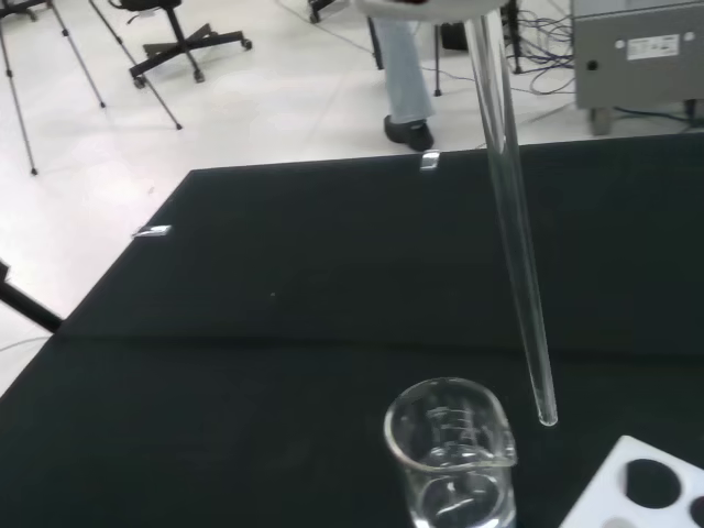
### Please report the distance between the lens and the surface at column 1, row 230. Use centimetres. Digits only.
252.0

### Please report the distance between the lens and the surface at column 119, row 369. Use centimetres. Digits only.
63.1

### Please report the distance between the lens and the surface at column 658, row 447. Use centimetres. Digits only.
45.4

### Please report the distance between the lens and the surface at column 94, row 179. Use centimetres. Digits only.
270.3

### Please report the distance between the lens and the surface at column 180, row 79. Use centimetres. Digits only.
345.1

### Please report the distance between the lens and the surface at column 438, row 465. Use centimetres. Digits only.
44.2

